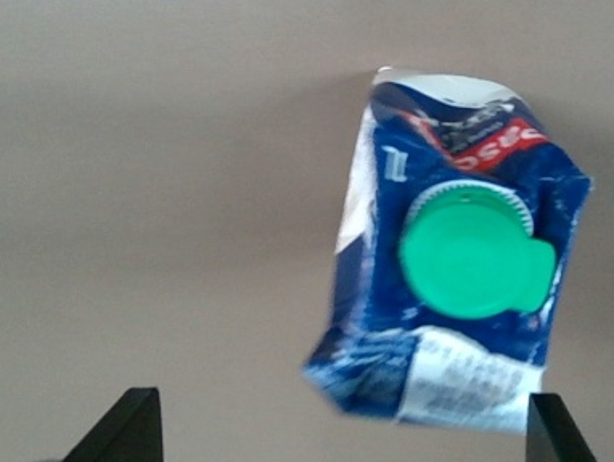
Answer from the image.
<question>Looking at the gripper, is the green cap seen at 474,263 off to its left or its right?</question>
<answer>right</answer>
